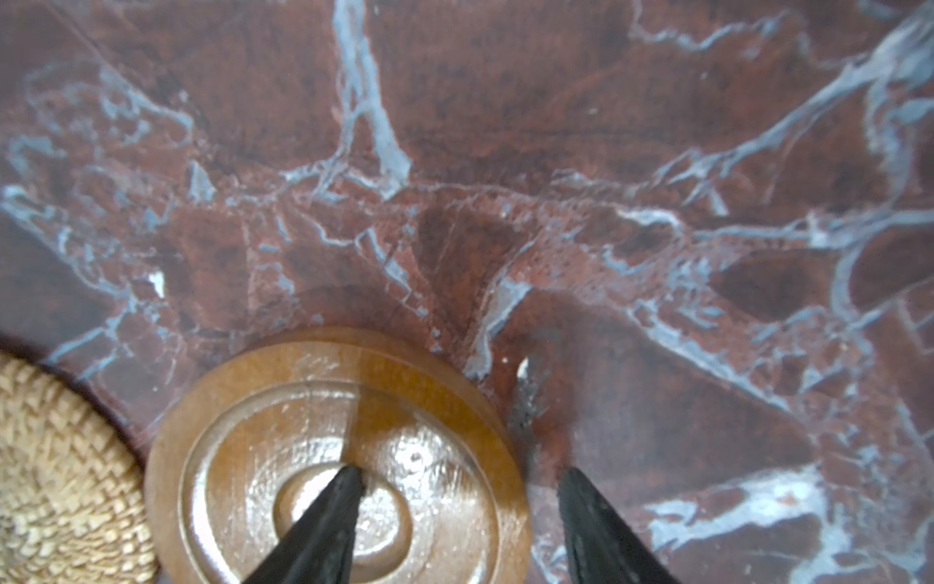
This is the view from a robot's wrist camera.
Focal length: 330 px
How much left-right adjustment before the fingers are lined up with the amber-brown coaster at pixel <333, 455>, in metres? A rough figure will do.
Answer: left: 0.03
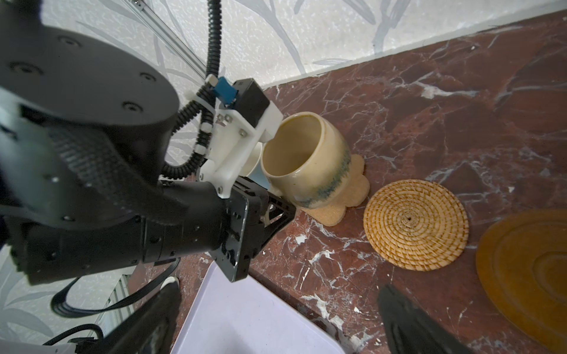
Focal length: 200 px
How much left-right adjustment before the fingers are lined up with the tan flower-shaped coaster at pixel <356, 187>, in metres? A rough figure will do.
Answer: right: 0.13
